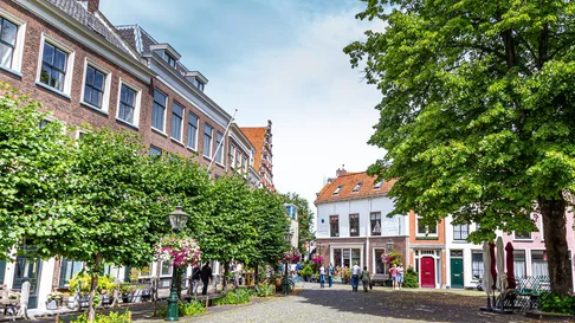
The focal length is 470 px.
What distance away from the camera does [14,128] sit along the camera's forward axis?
9608mm

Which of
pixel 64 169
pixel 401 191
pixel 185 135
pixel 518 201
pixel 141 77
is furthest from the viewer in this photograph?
pixel 185 135

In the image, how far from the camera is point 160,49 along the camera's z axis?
90.6 ft

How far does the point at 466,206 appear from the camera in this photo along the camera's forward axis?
57.9 ft

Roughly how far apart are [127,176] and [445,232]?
98.3 feet

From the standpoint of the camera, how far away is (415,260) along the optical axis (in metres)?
38.2

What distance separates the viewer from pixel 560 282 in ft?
52.1

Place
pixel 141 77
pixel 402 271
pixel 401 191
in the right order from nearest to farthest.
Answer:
pixel 401 191
pixel 141 77
pixel 402 271

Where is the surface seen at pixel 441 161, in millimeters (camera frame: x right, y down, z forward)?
(4611, 2, 13951)

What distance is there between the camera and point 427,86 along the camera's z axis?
1722 cm

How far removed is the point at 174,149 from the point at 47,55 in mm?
9324

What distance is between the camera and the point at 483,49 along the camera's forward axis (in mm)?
17095

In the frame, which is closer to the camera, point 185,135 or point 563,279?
point 563,279

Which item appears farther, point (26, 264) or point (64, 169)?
point (26, 264)

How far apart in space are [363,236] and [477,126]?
29.4 meters

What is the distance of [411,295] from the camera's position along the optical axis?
90.0 ft

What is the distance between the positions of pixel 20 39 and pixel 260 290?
15726 millimetres

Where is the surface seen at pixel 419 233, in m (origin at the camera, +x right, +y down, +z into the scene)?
(10.83, 5.92, 38.35)

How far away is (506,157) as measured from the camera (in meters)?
13.1

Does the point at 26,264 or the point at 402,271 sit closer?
the point at 26,264

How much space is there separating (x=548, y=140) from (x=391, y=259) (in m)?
26.1

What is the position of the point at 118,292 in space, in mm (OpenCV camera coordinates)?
(-6772, 5290, 19284)

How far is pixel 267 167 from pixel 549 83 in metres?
51.5
